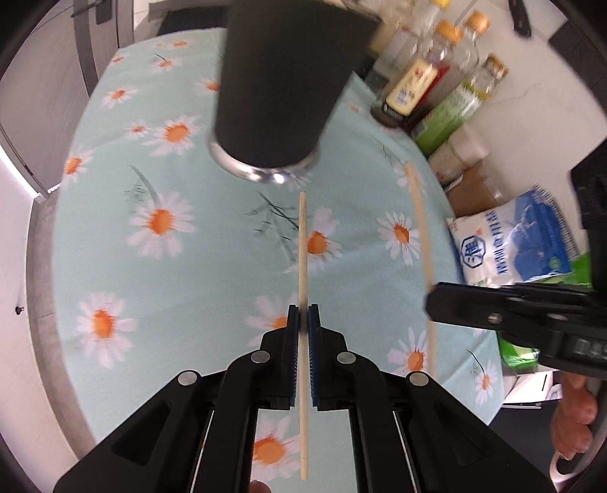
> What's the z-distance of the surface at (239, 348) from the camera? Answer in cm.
15.5 centimeters.
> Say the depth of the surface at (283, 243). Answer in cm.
19.2 centimeters.
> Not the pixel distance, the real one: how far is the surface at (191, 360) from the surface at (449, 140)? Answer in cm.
37.3 centimeters.
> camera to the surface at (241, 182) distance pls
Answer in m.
0.199 meters.
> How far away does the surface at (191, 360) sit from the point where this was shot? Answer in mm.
141 millimeters.
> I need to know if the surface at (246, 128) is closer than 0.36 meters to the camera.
Yes.
